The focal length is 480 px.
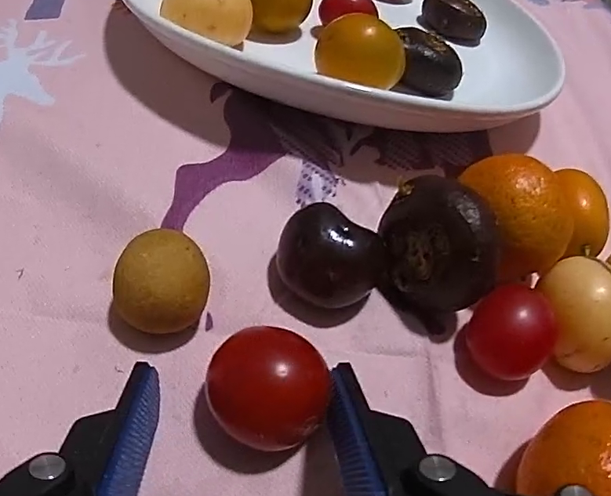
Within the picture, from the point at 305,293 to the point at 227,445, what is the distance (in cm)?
4.8

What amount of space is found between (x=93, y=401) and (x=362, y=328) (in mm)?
82

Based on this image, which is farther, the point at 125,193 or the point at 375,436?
the point at 125,193

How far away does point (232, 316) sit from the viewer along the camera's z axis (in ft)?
0.46

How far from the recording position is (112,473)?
0.07 metres

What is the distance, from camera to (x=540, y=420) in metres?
0.14

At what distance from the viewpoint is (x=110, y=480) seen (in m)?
0.07

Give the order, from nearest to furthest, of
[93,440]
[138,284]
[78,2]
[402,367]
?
1. [93,440]
2. [138,284]
3. [402,367]
4. [78,2]

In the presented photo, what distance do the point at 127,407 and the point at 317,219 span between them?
75 mm

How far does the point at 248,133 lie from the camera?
7.47 inches

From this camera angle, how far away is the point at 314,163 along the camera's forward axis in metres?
0.18

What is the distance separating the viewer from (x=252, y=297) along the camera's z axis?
0.480ft

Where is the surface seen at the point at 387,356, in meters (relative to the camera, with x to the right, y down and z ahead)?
(0.025, 0.033, 0.142)

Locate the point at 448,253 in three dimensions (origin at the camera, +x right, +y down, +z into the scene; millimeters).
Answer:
(41, 1, 134)

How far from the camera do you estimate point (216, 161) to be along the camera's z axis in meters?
0.18

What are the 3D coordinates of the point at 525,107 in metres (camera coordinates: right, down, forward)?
(0.095, -0.059, 0.185)

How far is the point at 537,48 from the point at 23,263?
29.2 centimetres

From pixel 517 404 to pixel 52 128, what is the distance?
0.20 m

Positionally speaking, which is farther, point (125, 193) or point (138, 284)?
point (125, 193)

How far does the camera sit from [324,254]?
136 mm

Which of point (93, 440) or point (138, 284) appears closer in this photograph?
point (93, 440)

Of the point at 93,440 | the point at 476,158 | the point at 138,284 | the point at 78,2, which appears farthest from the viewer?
the point at 78,2

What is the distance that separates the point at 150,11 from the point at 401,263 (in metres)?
0.14
